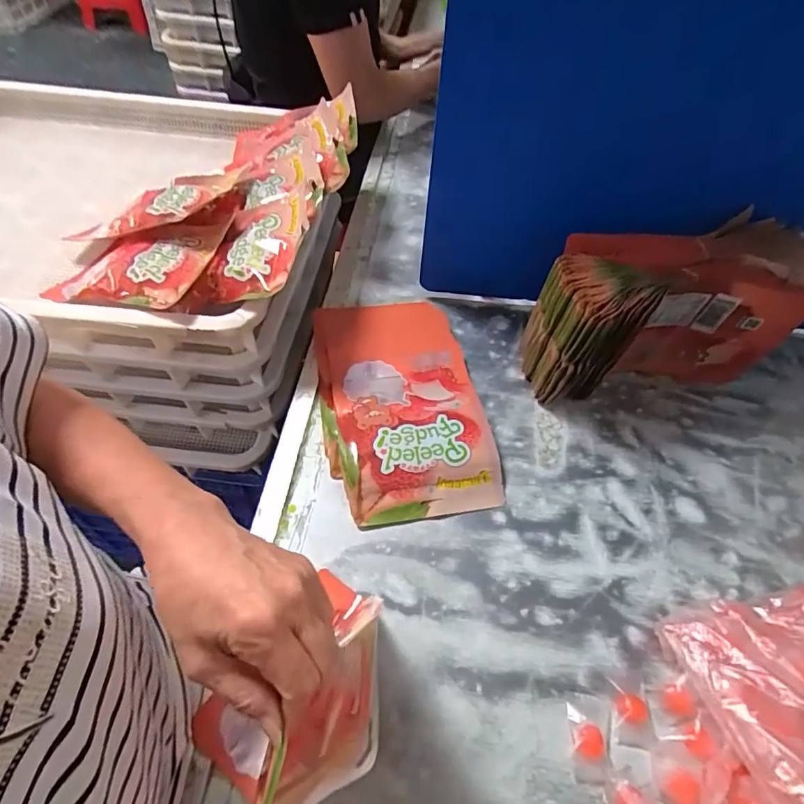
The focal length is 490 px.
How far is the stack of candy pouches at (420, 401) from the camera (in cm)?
57.3
